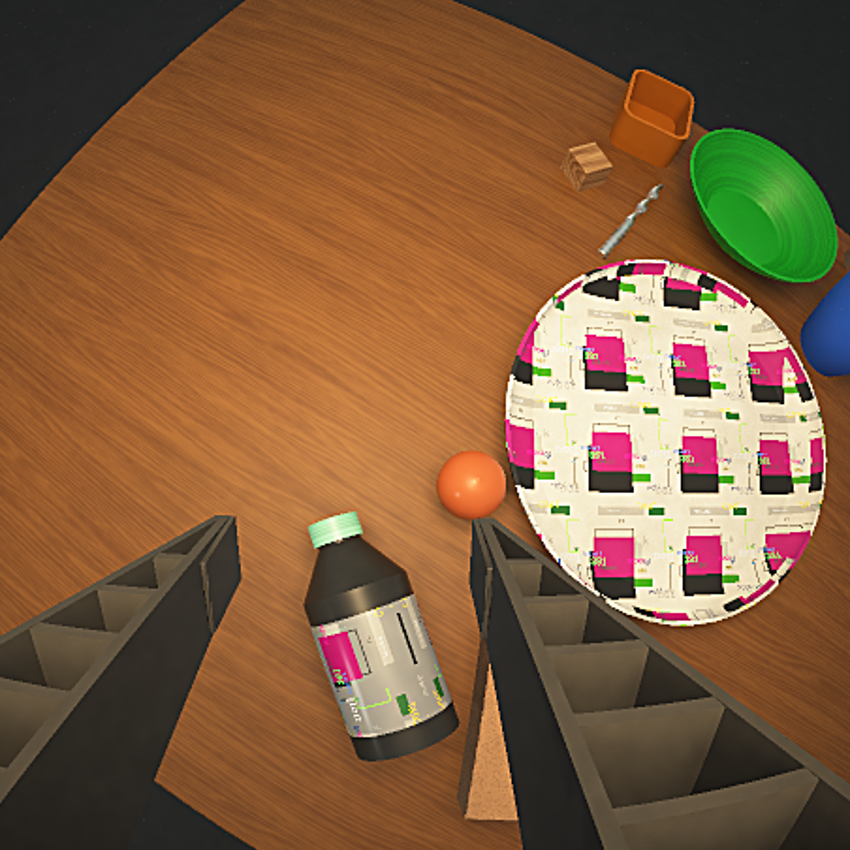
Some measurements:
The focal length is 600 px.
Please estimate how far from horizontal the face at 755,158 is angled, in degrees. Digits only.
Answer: 52
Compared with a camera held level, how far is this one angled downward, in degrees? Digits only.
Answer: 75
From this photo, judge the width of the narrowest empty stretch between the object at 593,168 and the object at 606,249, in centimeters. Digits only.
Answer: 3
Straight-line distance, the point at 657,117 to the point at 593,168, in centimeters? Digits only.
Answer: 13
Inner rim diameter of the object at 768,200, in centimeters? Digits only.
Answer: 15
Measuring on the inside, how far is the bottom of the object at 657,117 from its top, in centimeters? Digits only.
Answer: 4
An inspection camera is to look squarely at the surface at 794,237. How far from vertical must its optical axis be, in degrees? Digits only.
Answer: 46
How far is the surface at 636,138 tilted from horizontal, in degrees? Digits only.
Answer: 90
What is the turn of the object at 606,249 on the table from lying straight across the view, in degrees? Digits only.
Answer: 48
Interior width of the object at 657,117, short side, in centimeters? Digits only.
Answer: 5
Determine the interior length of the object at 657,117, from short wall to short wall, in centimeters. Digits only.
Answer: 7
